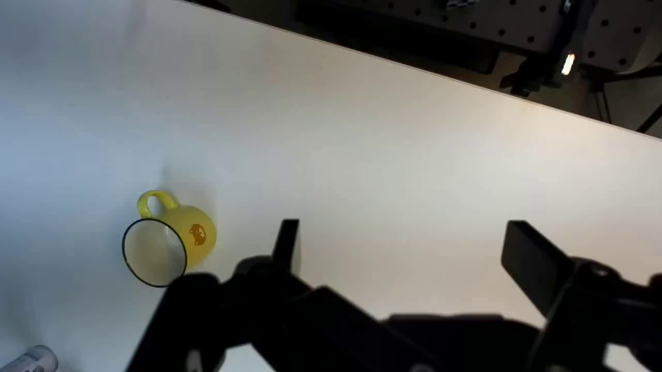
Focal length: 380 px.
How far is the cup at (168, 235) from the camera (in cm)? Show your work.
True size ≈ 11.6 cm
Endpoints: (146, 283), (184, 205)
Size in the image = sqrt((184 - 146)^2 + (283 - 205)^2) = 87 px
Depth = focal length * true size / size in the image = 380 * 11.6 / 87 = 50.7 cm
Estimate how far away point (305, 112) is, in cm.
50.3
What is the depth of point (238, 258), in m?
0.57
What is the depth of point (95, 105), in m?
0.57
